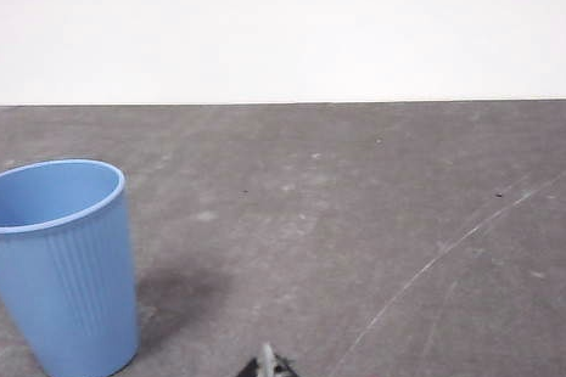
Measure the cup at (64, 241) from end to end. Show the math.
True span ~ 12.9 cm
Edge pixels: (22, 167), (130, 358)
Span in pixels = sqrt((130 - 22)**2 + (358 - 167)**2) = 219 px
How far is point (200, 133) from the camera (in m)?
0.67
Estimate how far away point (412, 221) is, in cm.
44.1
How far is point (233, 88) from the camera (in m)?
0.75
